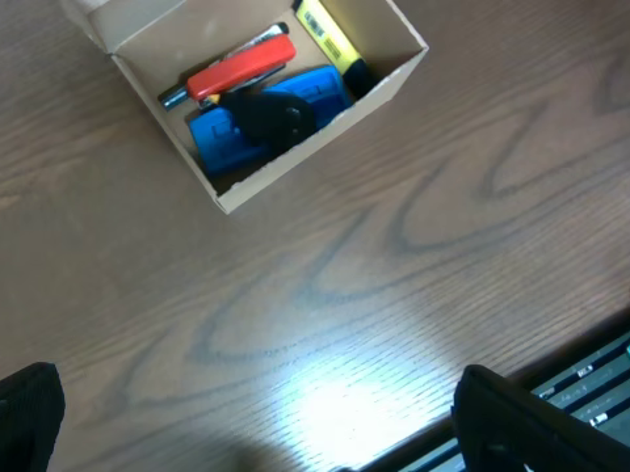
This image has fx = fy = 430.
[request] How far above or below the gripper's pointing line is the yellow highlighter in the wrist camera image? Measure in inches. Leave out the unit. Count down as positive.
[reply] -2.0
[request] How far above or below the gripper's pointing line is the box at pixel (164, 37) in the wrist camera image? Measure in inches. Leave out the unit. Positive means down.
[reply] -2.6
[request] How far does the arm still need to advance before the fingertips are even with the box? Measure in inches. Leave out the unit.
[reply] 11.3
[request] Work out how far the yellow highlighter is from the camera's viewpoint. Measure in inches. Leave out the unit.
[reply] 15.2
[request] How much lateral travel brings the tool tip in line with the box? Measure in inches. Leave out the unit. Positive means right.
[reply] -2.7
[request] how far left or right do the fingers have to go to be in line with the yellow highlighter
Measure in inches. Leave out the unit. Count right as positive.
[reply] 3.3
